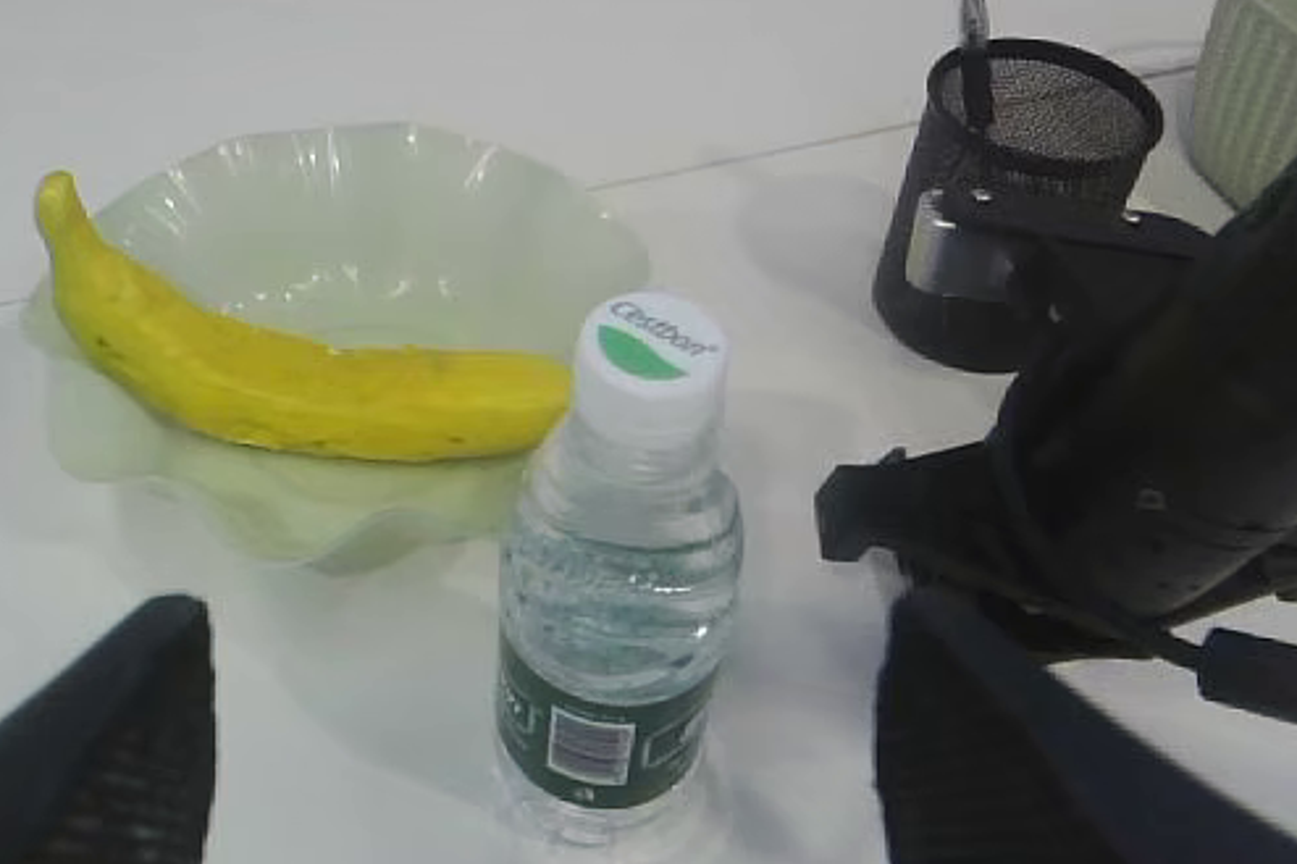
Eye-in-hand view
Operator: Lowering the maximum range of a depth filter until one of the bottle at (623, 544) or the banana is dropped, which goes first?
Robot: the banana
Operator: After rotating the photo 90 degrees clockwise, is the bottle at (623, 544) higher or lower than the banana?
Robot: lower
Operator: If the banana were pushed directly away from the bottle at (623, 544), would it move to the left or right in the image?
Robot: left
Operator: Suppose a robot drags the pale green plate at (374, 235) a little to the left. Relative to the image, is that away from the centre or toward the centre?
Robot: away from the centre
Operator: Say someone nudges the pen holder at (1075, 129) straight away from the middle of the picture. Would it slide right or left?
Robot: right
